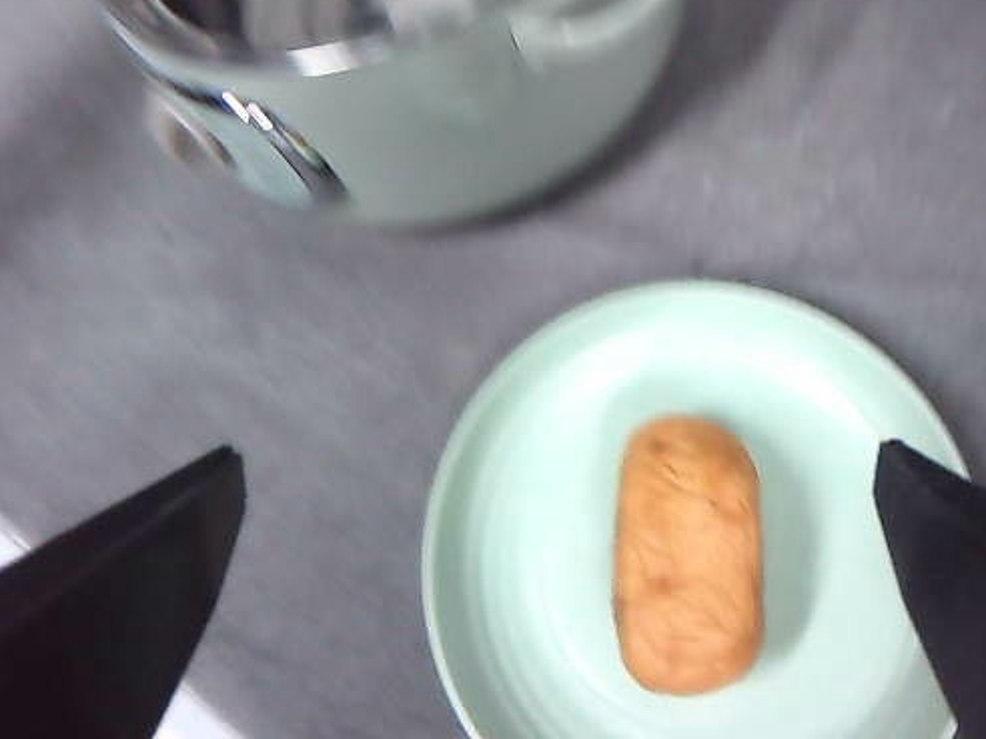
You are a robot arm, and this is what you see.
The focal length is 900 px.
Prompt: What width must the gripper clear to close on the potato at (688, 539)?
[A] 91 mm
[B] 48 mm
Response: [B]

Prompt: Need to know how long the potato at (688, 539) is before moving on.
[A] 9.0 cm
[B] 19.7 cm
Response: [A]

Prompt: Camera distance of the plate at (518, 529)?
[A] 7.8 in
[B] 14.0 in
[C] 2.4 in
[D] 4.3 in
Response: [B]

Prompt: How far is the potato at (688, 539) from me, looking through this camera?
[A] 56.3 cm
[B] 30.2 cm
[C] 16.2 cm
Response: [B]

